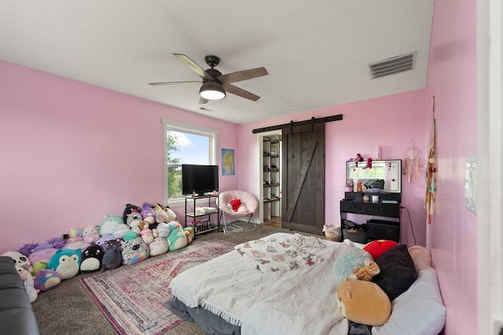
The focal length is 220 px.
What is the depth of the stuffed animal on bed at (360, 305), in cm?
122.9
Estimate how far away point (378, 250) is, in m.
1.913
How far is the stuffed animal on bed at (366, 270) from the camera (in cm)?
148.2
